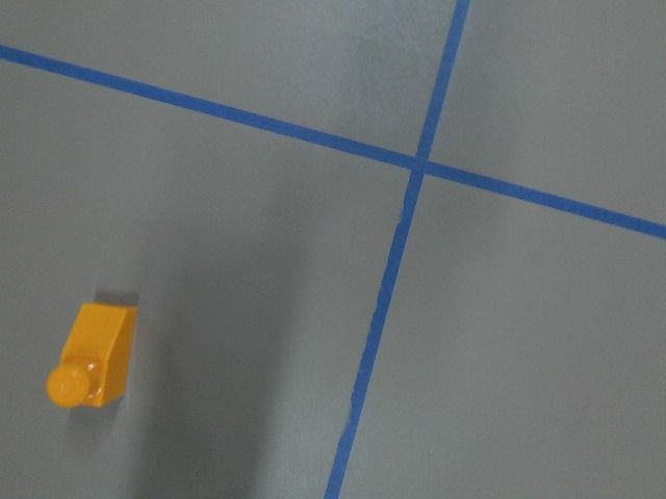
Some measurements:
How far does the camera sit from the orange block? (Unit: inches) A rough figure will do.
Answer:
12 inches
I'd like the real length of the orange block, please. (Unit: inches) A rough figure will do.
Answer:
3 inches
Would you say the orange block is wider than 3 inches? Write 1 for yes and 0 for no.
Answer:
0
